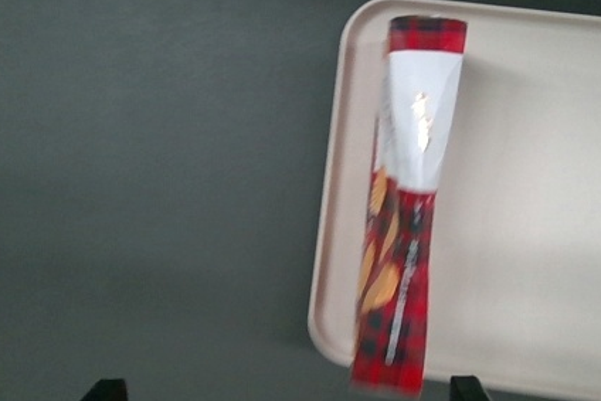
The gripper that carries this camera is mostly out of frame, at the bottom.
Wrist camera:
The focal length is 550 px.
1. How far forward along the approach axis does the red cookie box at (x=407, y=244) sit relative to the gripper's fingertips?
138 millimeters
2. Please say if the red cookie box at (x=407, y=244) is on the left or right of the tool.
Right
